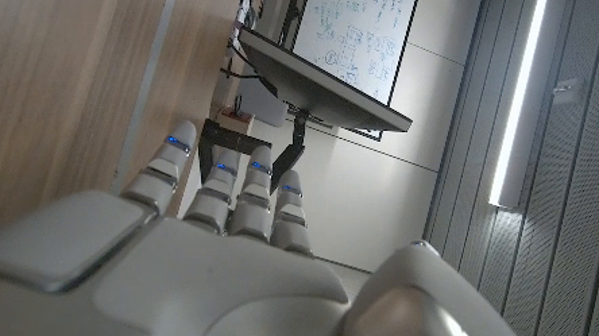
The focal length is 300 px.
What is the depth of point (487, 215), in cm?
188.7
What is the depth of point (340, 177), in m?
2.36
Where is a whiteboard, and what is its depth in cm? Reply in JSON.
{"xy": [360, 3], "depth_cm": 212.7}
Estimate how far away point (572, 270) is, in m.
1.34
